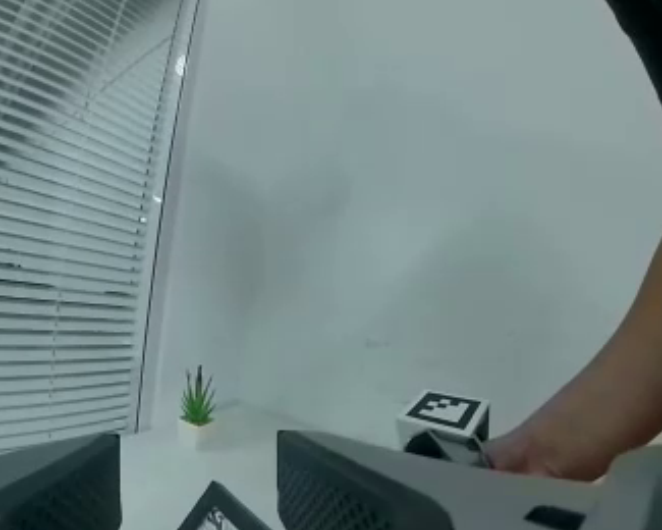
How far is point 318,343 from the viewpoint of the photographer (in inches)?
26.25

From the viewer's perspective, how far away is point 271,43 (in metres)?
0.825

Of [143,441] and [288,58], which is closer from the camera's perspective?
[143,441]

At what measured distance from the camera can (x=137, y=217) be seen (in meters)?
0.470

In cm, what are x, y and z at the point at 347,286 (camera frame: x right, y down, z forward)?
(3.5, 4.4, 66.5)

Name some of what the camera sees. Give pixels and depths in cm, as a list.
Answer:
- small potted plant (196, 400): 45.8 cm

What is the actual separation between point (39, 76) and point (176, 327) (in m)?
0.496

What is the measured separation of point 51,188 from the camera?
317 mm

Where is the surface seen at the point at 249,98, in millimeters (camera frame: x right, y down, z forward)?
(-184, -434, 732)

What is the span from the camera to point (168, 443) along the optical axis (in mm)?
420

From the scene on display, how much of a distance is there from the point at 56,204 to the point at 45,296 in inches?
5.63

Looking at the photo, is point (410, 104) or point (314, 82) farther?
point (314, 82)

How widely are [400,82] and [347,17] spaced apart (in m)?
0.285

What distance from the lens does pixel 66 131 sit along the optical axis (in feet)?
1.092

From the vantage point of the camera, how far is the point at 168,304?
49.7cm

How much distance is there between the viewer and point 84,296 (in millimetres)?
369

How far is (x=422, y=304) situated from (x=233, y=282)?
1.310 ft

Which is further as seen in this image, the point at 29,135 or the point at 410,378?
the point at 410,378
